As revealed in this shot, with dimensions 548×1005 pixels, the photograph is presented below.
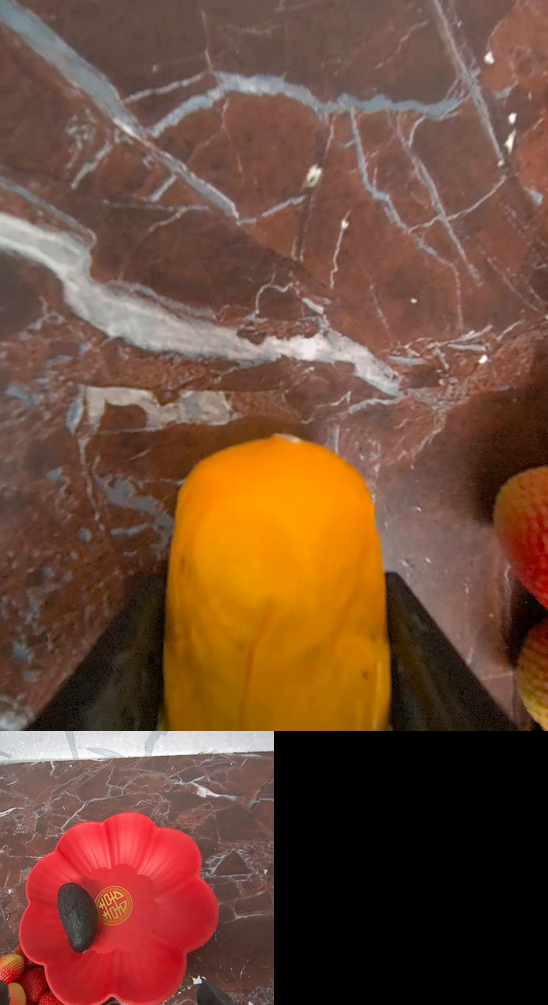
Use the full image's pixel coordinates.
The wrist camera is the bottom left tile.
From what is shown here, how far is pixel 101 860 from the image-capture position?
0.321 m

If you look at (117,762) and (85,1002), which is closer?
(85,1002)

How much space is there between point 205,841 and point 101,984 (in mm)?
250

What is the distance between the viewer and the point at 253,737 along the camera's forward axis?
16.75 inches

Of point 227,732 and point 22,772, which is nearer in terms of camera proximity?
point 227,732

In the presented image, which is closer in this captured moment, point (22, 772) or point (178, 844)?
point (178, 844)

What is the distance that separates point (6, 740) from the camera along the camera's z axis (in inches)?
21.05

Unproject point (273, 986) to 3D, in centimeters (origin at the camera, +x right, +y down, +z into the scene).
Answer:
(14.4, 12.1, 23.2)

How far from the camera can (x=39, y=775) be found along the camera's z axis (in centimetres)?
48.9

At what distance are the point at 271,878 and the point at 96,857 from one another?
0.247m

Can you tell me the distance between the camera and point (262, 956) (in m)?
0.246

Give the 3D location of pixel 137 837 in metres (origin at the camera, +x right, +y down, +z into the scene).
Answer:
(-0.002, -0.044, 0.308)

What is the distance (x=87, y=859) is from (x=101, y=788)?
188mm

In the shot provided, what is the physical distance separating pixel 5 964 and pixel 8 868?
215 mm

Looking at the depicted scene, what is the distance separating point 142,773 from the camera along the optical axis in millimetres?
434

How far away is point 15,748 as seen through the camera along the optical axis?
21.71 inches

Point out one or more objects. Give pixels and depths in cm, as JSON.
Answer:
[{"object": "gold emblem", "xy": [114, 905], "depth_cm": 28.8}]

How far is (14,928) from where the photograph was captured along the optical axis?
0.286 m
